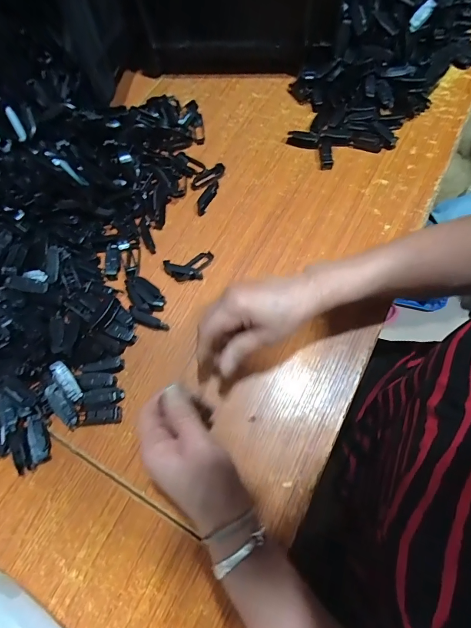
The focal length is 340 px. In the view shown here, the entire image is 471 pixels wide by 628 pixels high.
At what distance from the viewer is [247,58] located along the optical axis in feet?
1.839

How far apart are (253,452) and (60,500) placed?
20.9cm

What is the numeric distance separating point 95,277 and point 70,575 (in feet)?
1.058

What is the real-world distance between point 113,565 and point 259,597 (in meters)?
0.164

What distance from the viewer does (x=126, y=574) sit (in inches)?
12.78

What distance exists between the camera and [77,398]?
373 millimetres

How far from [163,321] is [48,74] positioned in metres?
0.376

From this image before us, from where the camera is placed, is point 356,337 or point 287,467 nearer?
point 287,467

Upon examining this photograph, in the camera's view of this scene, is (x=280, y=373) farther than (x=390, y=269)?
Yes

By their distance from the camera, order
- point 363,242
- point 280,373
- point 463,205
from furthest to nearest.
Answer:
point 463,205 > point 363,242 > point 280,373

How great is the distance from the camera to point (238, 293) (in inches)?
12.54

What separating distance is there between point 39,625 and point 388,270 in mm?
443

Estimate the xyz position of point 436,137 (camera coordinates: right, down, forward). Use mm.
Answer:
(291, -257, 490)

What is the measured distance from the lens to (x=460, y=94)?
0.522 metres

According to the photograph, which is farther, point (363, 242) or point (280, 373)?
point (363, 242)

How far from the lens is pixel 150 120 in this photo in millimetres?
508

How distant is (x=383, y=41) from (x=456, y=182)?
0.535 metres

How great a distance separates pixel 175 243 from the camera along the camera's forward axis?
46.6cm

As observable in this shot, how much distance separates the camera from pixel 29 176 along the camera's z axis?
1.356ft

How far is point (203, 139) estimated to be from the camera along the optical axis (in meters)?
0.531

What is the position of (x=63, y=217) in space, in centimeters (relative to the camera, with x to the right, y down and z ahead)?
(-22.9, -12.9, 44.9)

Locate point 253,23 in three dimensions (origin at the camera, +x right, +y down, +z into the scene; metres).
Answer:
(0.028, -0.439, 0.509)

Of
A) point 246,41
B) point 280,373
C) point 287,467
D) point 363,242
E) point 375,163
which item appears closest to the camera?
point 287,467
